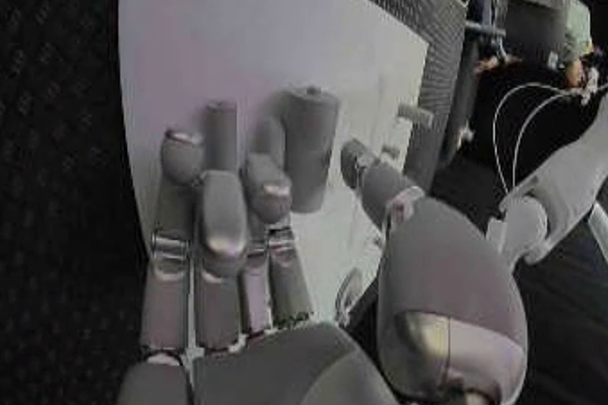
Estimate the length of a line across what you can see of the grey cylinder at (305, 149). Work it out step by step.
Actual size ≈ 2.6 cm
Endpoints: (286, 149), (330, 149)
Apparent size = 330 - 286 = 44 px
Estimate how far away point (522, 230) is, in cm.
29.3
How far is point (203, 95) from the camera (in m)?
0.105
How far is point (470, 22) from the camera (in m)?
0.913
